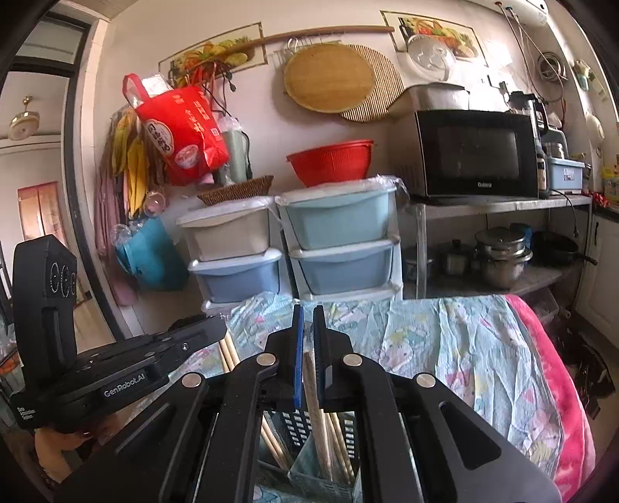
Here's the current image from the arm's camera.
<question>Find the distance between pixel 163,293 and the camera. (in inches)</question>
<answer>It's about 45.0 inches away.</answer>
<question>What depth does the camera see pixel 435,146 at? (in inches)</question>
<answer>Somewhere near 21.4 inches.</answer>
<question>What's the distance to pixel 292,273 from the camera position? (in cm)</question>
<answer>That's 79.5 centimeters.</answer>
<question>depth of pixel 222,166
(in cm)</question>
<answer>Depth: 87.8 centimeters.</answer>
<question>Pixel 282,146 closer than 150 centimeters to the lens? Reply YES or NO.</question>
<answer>YES</answer>
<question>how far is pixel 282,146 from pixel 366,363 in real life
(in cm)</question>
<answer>Just about 97.6 centimeters.</answer>
